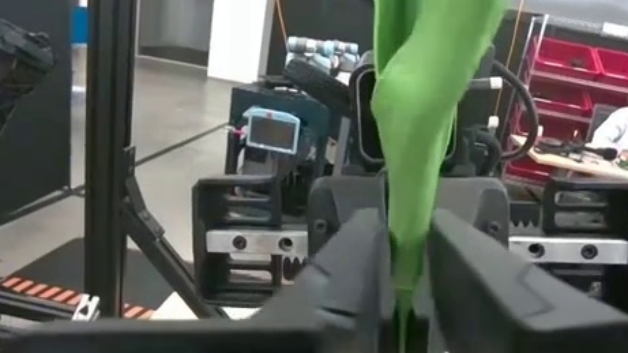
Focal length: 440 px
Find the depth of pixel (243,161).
approx. 109.2 in
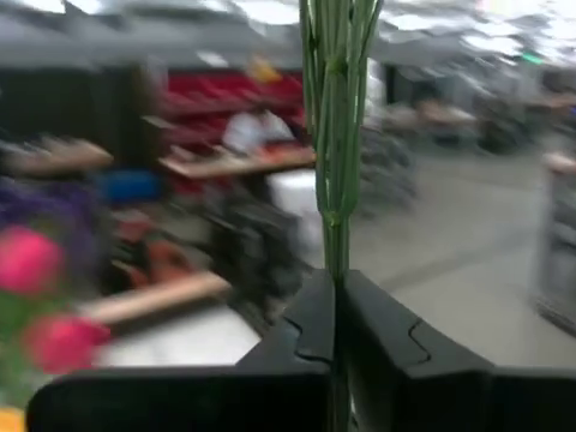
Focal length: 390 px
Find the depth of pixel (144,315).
approx. 30.7 in
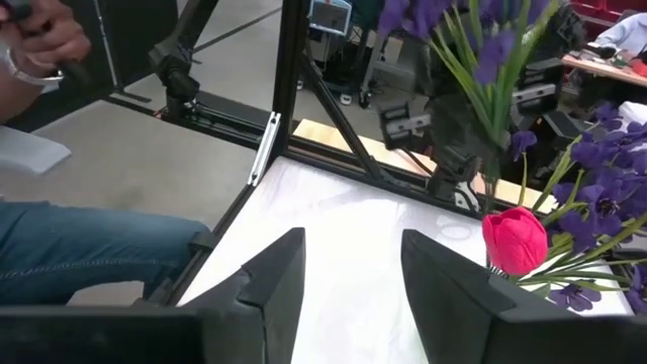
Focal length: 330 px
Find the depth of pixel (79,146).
approx. 72.5 in
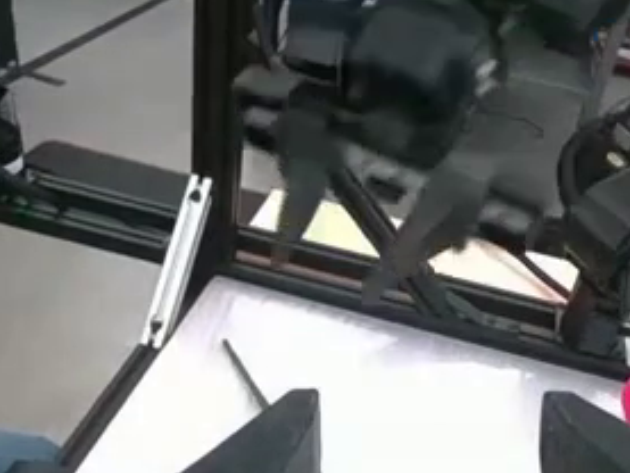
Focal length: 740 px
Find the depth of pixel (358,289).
approx. 27.3 in
